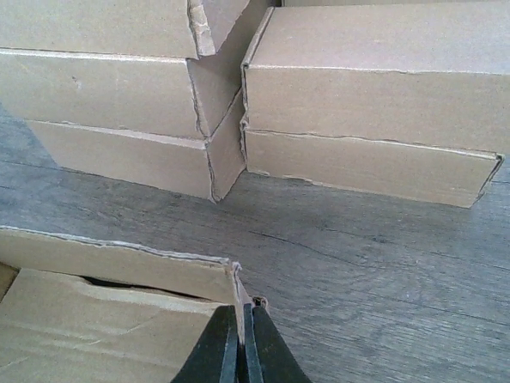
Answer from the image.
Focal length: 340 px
Input: what's the forward distance to the box at (148,27) from the fingertips along the tool axis
(Unit: inches) Just the number.
Output: 5.5
Input: Teleop check: in the wrist view, should I jog up or down to line up with the box at (148,27), and how far? (Unit: inches)
Output: up: 3.3
Input: In which direction and by how much should the end effector translate sideways to align with the box at (148,27)? (Unit: inches)
Output: left: 2.0
